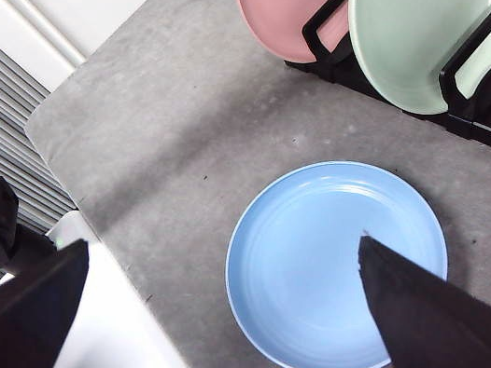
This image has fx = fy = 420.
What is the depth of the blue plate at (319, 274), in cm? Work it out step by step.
True span ~ 19.6 cm
Opposite edges: (269, 358), (392, 174)
Apparent span = sqrt((392 - 269)**2 + (358 - 174)**2) = 221 px
Distance = focal length * true span / apparent span = 420 * 19.6 / 221 = 37.2 cm
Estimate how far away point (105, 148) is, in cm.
67.7
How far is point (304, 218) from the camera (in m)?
0.430
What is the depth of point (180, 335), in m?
0.431
